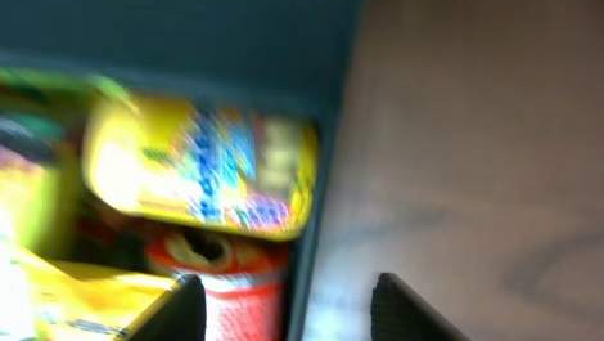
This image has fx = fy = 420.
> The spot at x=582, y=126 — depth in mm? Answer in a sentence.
The spot at x=582, y=126 is at a depth of 219 millimeters.
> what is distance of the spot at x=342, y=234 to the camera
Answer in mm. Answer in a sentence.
The depth of the spot at x=342, y=234 is 240 millimeters.
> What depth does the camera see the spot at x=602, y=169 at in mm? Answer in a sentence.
The z-distance from the camera to the spot at x=602, y=169 is 222 millimeters.
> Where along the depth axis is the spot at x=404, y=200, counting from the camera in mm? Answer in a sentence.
The spot at x=404, y=200 has a depth from the camera of 234 millimeters.
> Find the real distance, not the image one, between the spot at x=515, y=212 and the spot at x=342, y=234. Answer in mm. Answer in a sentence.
distance from the spot at x=515, y=212 to the spot at x=342, y=234 is roughly 94 millimeters
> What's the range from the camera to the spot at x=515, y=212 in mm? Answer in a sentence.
Looking through the camera, the spot at x=515, y=212 is about 229 millimeters away.
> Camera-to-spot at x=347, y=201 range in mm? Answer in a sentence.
By my estimate, the spot at x=347, y=201 is 236 millimeters from the camera.
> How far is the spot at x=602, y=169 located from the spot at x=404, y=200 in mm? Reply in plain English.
Straight-line distance, the spot at x=602, y=169 to the spot at x=404, y=200: 102 millimeters.
